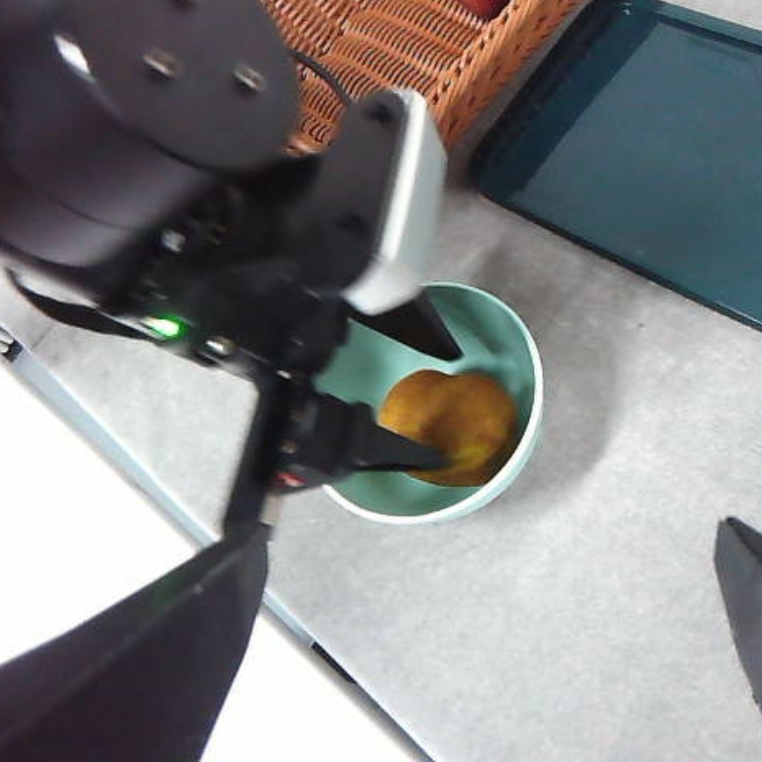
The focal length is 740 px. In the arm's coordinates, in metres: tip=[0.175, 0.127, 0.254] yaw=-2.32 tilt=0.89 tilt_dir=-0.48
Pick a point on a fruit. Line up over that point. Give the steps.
Fruit: at (446, 423)
Spot straight below the gripper: (658, 671)
Error right in the picture ≈ -0.080 m
Error up in the picture ≈ 0.103 m
Picture right, in the arm's axes = (cos(yaw), sin(yaw)) = (cos(-2.32), sin(-2.32)) = (-0.681, -0.732)
Picture up, in the arm's axes = (-sin(yaw), cos(yaw)) = (0.732, -0.681)
Move = error right · picture right + error up · picture up = -0.080 · (-0.681, -0.732) + 0.103 · (0.732, -0.681) = (0.130, -0.012) m
Target = tip + move = (0.175, 0.127) + (0.130, -0.012) = (0.305, 0.115) m
Length of the move = √(0.130² + (-0.012)²) = 0.131 m
Already lined up (within 0.02 m)? 0.131 ≥ 0.02, so no
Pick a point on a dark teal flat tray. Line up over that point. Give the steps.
Dark teal flat tray: at (741, 172)
Spot straight below the gripper: (658, 671)
Error right in the picture ≈ 0.071 m
Error up in the picture ≈ 0.247 m
Picture right, in the arm's axes = (cos(yaw), sin(yaw)) = (cos(-2.32), sin(-2.32)) = (-0.681, -0.732)
Picture up, in the arm's axes = (-sin(yaw), cos(yaw)) = (0.732, -0.681)
Move = error right · picture right + error up · picture up = 0.071 · (-0.681, -0.732) + 0.247 · (0.732, -0.681) = (0.132, -0.220) m
Target = tip + move = (0.175, 0.127) + (0.132, -0.220) = (0.307, -0.093) m
Length of the move = √(0.132² + (-0.220)²) = 0.257 m
Already lined up (within 0.02 m)? 0.257 ≥ 0.02, so no
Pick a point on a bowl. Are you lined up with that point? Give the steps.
Bowl: at (512, 361)
Spot straight below the gripper: (658, 671)
Error right in the picture ≈ -0.054 m
Error up in the picture ≈ 0.141 m
Picture right, in the arm's axes = (cos(yaw), sin(yaw)) = (cos(-2.32), sin(-2.32)) = (-0.681, -0.732)
Picture up, in the arm's axes = (-sin(yaw), cos(yaw)) = (0.732, -0.681)
Move = error right · picture right + error up · picture up = -0.054 · (-0.681, -0.732) + 0.141 · (0.732, -0.681) = (0.140, -0.056) m
Target = tip + move = (0.175, 0.127) + (0.140, -0.056) = (0.315, 0.071) m
Length of the move = √(0.140² + (-0.056)²) = 0.151 m
Lined up (within 0.02 m)? 0.151 ≥ 0.02, so no
